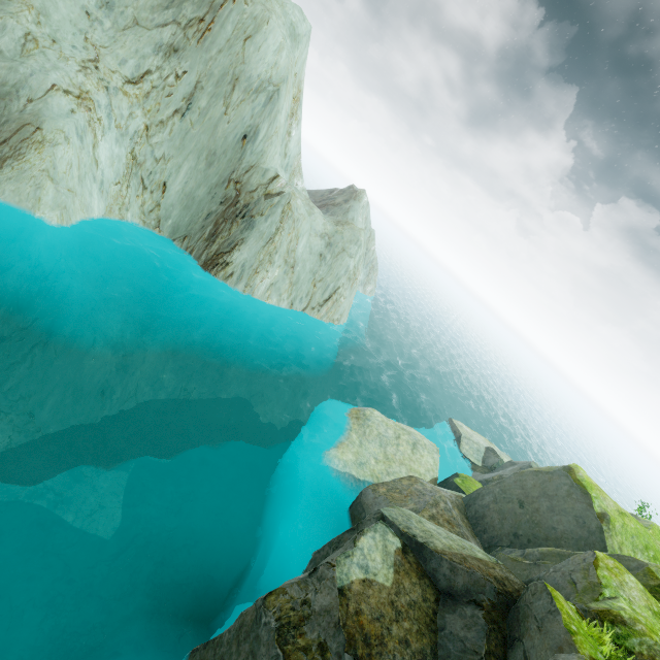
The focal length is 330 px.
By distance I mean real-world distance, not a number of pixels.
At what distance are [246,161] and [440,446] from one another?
2278 centimetres

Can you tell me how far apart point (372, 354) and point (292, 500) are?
4339 cm

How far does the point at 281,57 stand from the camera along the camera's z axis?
17.5 metres

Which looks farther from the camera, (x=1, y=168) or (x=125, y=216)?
(x=125, y=216)

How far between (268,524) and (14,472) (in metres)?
11.2

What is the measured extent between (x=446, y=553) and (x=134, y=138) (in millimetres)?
20959

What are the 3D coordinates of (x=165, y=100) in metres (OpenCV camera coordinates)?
(-8.25, -11.51, 16.55)

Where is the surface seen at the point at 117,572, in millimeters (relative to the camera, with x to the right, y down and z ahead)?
(-6524, 7440, 10109)

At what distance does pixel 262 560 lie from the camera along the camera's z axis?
11898mm

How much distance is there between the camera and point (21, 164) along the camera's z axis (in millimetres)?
12836

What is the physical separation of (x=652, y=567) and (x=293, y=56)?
85.4 ft

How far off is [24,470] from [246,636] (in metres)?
14.5

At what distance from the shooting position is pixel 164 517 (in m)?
12.1

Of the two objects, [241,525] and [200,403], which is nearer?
[241,525]

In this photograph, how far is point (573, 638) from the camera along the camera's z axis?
5148mm

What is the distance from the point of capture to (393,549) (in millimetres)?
7234

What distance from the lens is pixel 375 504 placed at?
12078mm

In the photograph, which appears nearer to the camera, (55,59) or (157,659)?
(157,659)

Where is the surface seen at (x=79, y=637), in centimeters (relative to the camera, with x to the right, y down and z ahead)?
(-660, 812, 870)

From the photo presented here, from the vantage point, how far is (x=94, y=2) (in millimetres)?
14602

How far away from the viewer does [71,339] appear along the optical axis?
15.1m

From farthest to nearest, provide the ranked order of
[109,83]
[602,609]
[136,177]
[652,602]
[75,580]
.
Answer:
[136,177] > [109,83] > [75,580] > [652,602] > [602,609]

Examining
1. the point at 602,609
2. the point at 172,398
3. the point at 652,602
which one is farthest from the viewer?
the point at 172,398
